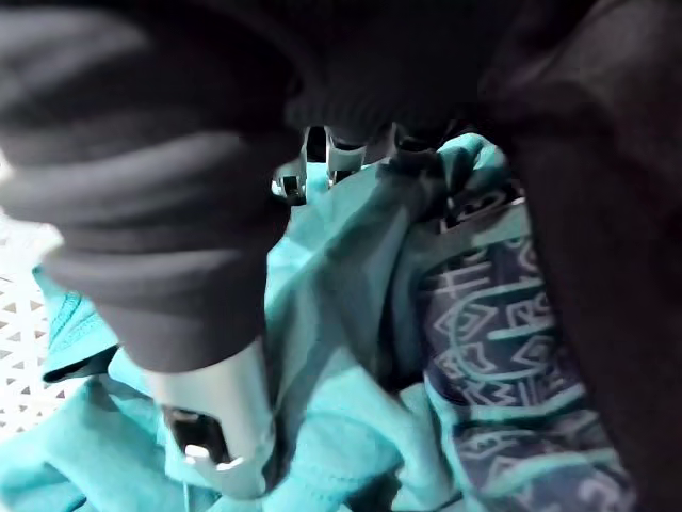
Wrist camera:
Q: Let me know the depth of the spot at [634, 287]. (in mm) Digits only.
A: 62
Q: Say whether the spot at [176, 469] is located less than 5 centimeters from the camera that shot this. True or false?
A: false
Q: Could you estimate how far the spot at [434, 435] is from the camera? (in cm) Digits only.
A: 7.9
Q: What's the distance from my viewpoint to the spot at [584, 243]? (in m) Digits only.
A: 0.068
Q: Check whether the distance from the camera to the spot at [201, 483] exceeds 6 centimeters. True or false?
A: true
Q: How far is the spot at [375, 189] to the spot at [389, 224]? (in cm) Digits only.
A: 2.2
